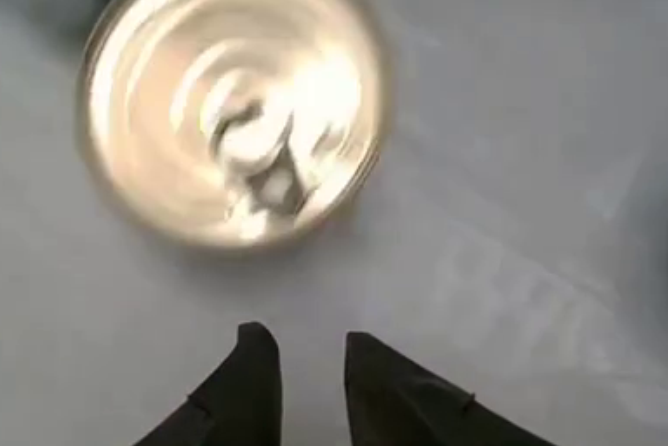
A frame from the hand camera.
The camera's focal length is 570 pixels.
1. How far past the fingertips, in the pointing direction, is the gold lid located at <235, 100>? Measure in m. Just the number.
0.063
2. Which side of the fingers is the gold lid located at <235, 100> on, and how far over? Measure in m. Just the number. Use signs: + is right.
-0.017
3. In camera terms, does the TCP go up or down to point at the gold lid located at <235, 100>?
up
